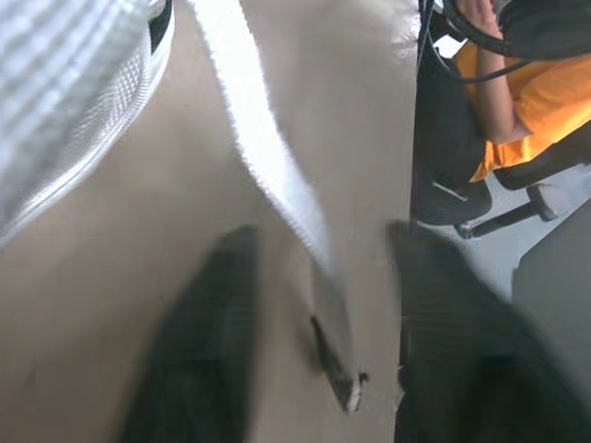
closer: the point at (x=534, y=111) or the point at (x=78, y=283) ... The point at (x=78, y=283).
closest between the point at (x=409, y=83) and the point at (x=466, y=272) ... The point at (x=466, y=272).
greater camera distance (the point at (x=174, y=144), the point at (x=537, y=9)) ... The point at (x=537, y=9).
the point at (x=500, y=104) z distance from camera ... 86.4 cm.
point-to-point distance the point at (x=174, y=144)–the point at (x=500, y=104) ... 92.7 cm.
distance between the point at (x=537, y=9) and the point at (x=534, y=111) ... 77.9 cm.
